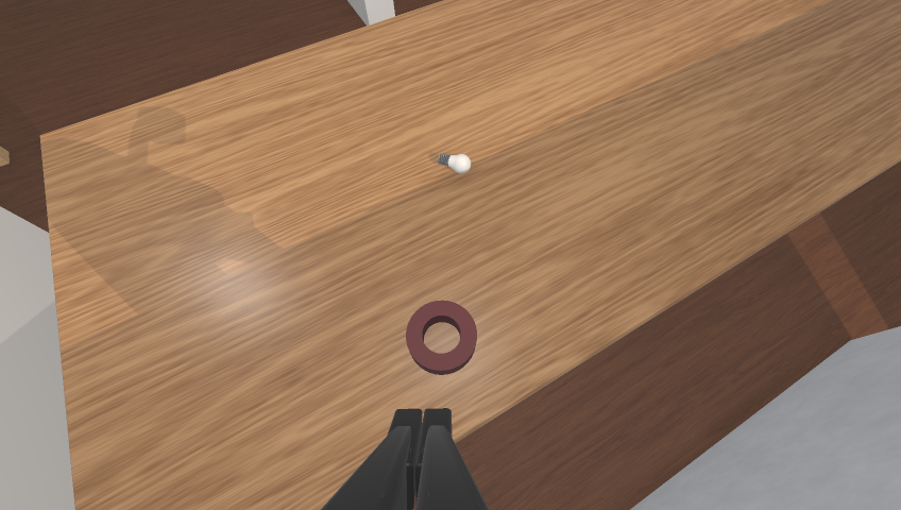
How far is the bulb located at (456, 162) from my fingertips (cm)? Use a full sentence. The Euclidean distance from the gripper fingertips to the bulb located at (456, 162) is 30.4 cm.
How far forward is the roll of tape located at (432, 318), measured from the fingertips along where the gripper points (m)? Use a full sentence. In the pointing direction, the distance still to close between the jaws and the roll of tape located at (432, 318) is 0.179 m.
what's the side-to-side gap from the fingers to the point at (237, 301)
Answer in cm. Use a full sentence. With respect to the gripper tips, the lateral displacement of the point at (237, 301) is 18.4 cm to the left.
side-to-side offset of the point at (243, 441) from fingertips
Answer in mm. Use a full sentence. I need to move sideways to line up with the point at (243, 441), and the move is 150 mm to the left.
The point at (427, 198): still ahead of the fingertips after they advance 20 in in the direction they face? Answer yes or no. no
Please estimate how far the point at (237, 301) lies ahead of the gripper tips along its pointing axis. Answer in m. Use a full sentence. Depth-wise, along the approach, the point at (237, 301) lies in front of the fingers by 0.206 m.
